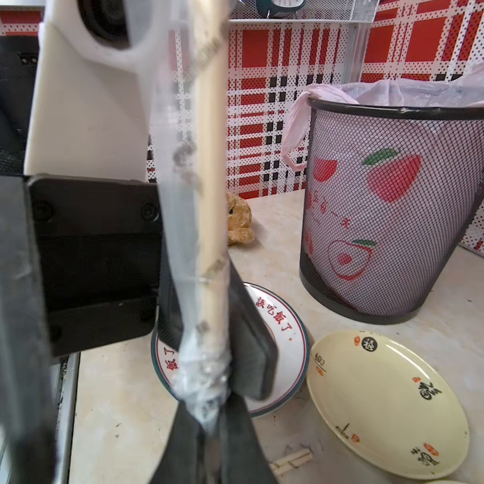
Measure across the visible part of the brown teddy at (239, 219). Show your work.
Physical span ≈ 8.9 cm
Opposite edges: (239, 196), (241, 243)
Span in pixels = sqrt((241 - 239)^2 + (243 - 196)^2) = 47 px
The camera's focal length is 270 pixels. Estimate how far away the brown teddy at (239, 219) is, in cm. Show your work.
Distance = focal length * physical span / span in pixels = 270 * 8.9 / 47 = 51.1 cm
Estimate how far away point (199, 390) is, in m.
0.071
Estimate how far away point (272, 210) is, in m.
0.714
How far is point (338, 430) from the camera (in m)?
0.271
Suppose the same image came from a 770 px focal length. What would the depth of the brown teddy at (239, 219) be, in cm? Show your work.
Distance = focal length * physical span / span in pixels = 770 * 8.9 / 47 = 145.8 cm
